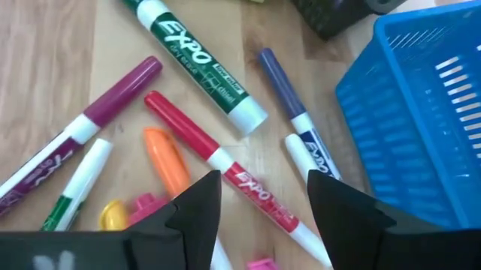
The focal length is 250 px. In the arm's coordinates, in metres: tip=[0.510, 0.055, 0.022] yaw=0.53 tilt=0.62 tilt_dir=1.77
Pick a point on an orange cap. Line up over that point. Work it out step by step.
Orange cap: pixel (164, 153)
Spot straight below the gripper: (252, 180)
Error right in the image ≈ -0.046 m
Error up in the image ≈ 0.013 m
Image right, in the arm's axes = (cos(yaw), sin(yaw)) = (cos(0.53), sin(0.53)) = (0.863, 0.506)
Image up, in the arm's axes = (-sin(yaw), cos(yaw)) = (-0.506, 0.863)
Move = error right × image right + error up × image up = -0.046 × (0.863, 0.506) + 0.013 × (-0.506, 0.863) = (-0.046, -0.012) m
New position = tip + move = (0.510, 0.055) + (-0.046, -0.012) = (0.464, 0.043) m
Length of the move = √((-0.046)² + (-0.012)²) = 0.048 m
Lined up already (within 0.02 m)? 0.048 ≥ 0.02, so no
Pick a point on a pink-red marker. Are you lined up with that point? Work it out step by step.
Pink-red marker: pixel (189, 132)
Spot straight below the gripper: (252, 180)
Error right in the image ≈ -0.033 m
Error up in the image ≈ 0.024 m
Image right, in the arm's axes = (cos(yaw), sin(yaw)) = (cos(0.53), sin(0.53)) = (0.863, 0.506)
Image up, in the arm's axes = (-sin(yaw), cos(yaw)) = (-0.506, 0.863)
Move = error right × image right + error up × image up = -0.033 × (0.863, 0.506) + 0.024 × (-0.506, 0.863) = (-0.041, 0.004) m
New position = tip + move = (0.510, 0.055) + (-0.041, 0.004) = (0.469, 0.059) m
Length of the move = √((-0.041)² + 0.004²) = 0.041 m
Lined up (within 0.02 m)? 0.041 ≥ 0.02, so no
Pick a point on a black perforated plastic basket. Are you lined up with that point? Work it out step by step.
Black perforated plastic basket: pixel (331, 15)
Spot straight below the gripper: (252, 180)
Error right in the image ≈ 0.046 m
Error up in the image ≈ 0.098 m
Image right, in the arm's axes = (cos(yaw), sin(yaw)) = (cos(0.53), sin(0.53)) = (0.863, 0.506)
Image up, in the arm's axes = (-sin(yaw), cos(yaw)) = (-0.506, 0.863)
Move = error right × image right + error up × image up = 0.046 × (0.863, 0.506) + 0.098 × (-0.506, 0.863) = (-0.010, 0.108) m
New position = tip + move = (0.510, 0.055) + (-0.010, 0.108) = (0.500, 0.163) m
Length of the move = √((-0.010)² + 0.108²) = 0.108 m
Lined up (within 0.02 m)? 0.108 ≥ 0.02, so no
